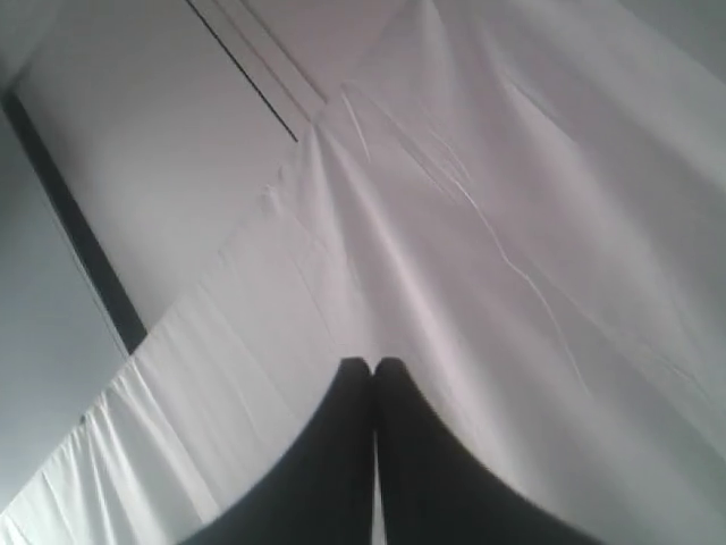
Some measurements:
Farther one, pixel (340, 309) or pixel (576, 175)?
The farther one is pixel (340, 309).

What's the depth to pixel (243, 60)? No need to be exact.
112 centimeters from the camera.

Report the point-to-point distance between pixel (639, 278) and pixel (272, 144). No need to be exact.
That's roughly 66 centimeters.

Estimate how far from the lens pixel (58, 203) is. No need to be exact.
Roughly 140 centimeters from the viewpoint.

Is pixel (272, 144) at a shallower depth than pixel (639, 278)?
No.

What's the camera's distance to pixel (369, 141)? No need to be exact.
Maybe 89 centimeters.

